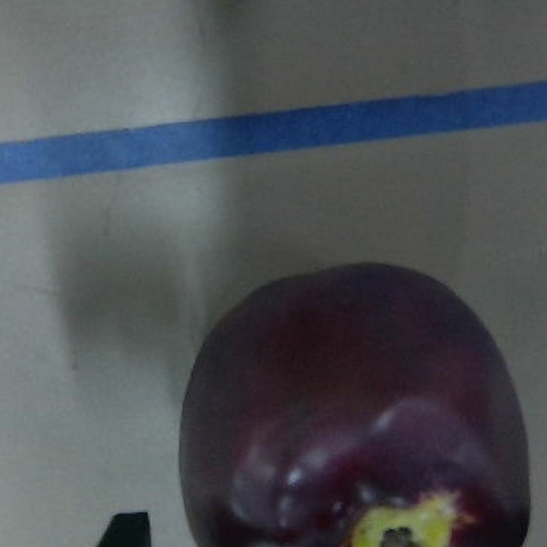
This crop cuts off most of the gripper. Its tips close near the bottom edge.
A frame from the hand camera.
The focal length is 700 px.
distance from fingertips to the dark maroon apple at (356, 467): 0.039 metres.
